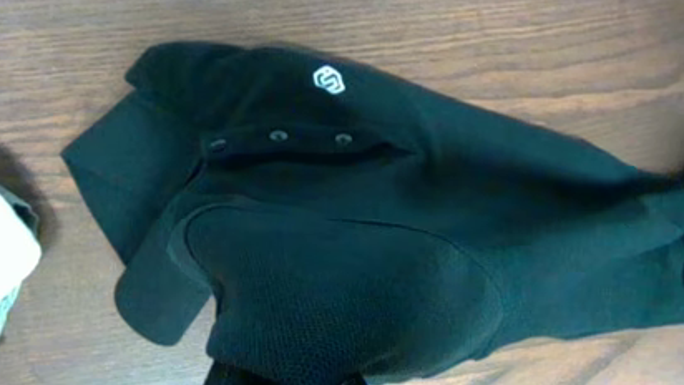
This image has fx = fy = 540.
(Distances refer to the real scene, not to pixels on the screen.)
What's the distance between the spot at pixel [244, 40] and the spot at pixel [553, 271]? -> 11.3 in or so.
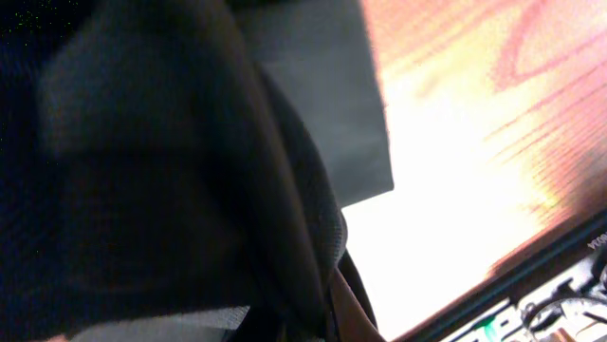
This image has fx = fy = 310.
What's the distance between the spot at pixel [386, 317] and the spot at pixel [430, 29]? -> 9.4 in or so.
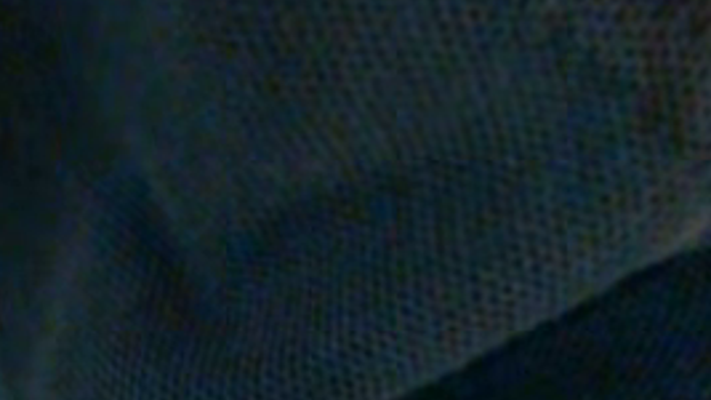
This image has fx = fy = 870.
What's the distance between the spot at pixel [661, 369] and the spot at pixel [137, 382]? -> 1.7 in or so.
